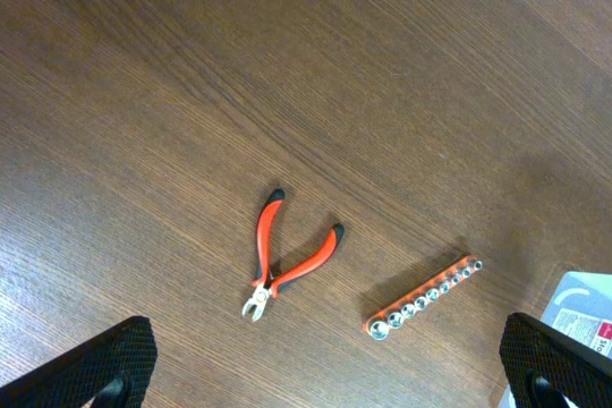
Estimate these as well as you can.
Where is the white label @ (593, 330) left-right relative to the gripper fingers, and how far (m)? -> 0.214 metres to the right.
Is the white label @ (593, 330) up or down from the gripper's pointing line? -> It's down in the gripper's frame.
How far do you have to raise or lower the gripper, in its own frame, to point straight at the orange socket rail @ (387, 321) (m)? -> It's 0.162 metres down in the gripper's frame.
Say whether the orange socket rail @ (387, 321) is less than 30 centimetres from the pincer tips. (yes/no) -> yes
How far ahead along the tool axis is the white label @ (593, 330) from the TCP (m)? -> About 0.151 metres, forward only.
